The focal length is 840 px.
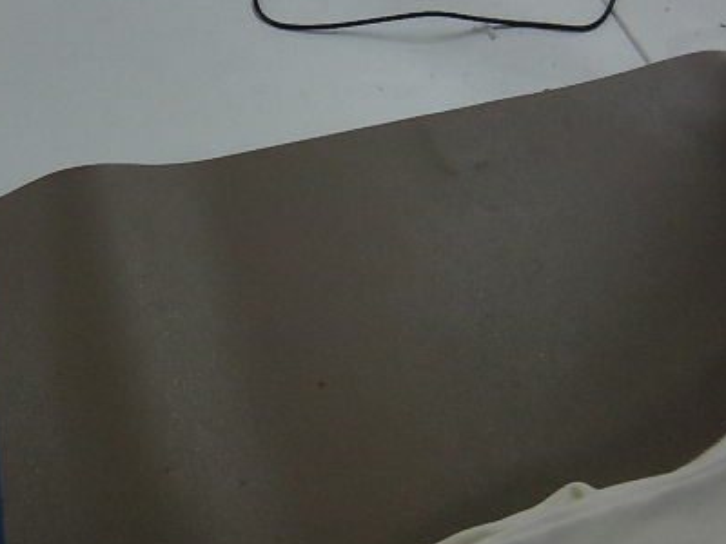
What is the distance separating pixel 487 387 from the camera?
0.312 m

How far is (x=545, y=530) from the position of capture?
284 mm

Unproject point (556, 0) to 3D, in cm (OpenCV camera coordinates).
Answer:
(13.3, -18.8, 59.8)

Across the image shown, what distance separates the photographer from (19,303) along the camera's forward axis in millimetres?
317

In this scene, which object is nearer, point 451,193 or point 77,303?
point 77,303

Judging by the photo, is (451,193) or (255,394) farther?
(451,193)

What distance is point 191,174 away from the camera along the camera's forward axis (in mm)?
357

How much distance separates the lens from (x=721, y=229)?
0.359 m

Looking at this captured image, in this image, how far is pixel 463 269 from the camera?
340 millimetres

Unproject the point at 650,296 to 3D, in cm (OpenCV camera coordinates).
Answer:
(11.2, 1.0, 33.9)

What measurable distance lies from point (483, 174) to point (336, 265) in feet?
0.261

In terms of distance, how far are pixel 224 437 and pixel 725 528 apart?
0.170 meters

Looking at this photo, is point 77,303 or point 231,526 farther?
point 77,303

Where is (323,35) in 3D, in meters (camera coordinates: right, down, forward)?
(-0.026, -0.158, 0.565)

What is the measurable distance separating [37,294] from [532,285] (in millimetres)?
194

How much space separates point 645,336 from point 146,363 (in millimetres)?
188

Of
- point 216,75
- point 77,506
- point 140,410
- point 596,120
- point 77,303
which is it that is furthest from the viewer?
point 216,75

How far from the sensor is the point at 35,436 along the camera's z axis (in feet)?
0.945

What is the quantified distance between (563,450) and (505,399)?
0.086 ft

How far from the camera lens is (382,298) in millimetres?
330

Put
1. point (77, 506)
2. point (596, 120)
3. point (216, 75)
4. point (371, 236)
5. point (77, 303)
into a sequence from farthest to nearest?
point (216, 75) > point (596, 120) > point (371, 236) > point (77, 303) > point (77, 506)

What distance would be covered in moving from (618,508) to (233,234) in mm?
175

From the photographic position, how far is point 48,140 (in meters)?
0.499
